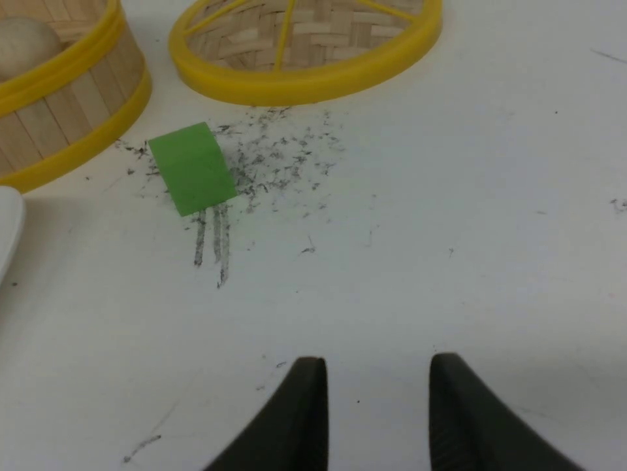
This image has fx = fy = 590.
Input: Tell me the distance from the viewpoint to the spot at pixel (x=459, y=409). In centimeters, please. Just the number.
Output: 9.0
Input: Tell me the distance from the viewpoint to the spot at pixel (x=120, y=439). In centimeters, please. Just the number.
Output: 24.8
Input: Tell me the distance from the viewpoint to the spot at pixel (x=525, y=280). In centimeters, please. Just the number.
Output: 27.0
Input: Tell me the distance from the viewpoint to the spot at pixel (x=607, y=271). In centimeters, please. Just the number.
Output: 26.5
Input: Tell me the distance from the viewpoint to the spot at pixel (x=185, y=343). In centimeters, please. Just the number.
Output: 27.9
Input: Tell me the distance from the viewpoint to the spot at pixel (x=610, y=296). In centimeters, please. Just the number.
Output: 25.4
